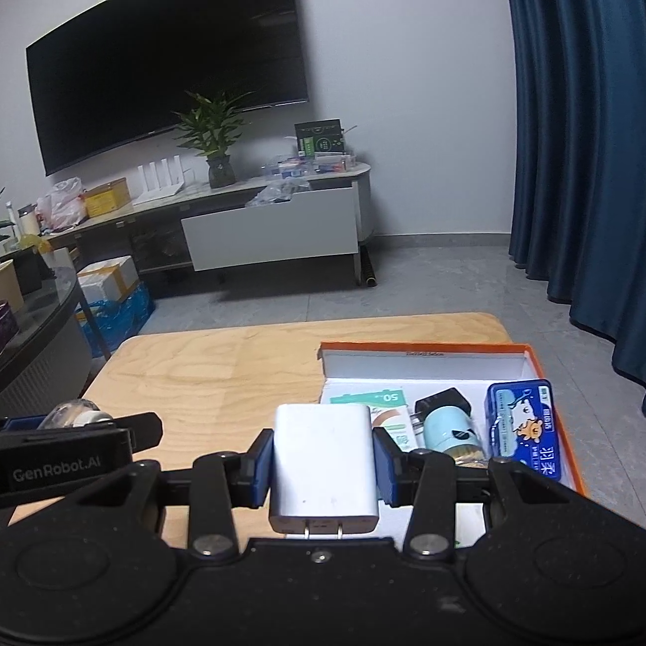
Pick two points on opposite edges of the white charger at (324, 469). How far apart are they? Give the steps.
Real size ≈ 3.3 cm
Endpoints: (274, 469), (375, 469)
Size in pixels = 375 - 274 = 101 px
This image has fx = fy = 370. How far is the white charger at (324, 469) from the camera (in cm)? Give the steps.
Distance = focal length · real size / size in pixels = 370 · 3.3 / 101 = 12.1 cm
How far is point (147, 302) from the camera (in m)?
1.39
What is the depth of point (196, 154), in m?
1.38
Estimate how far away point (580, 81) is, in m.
0.71
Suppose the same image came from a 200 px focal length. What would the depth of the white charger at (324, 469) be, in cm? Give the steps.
Distance = focal length · real size / size in pixels = 200 · 3.3 / 101 = 6.5 cm
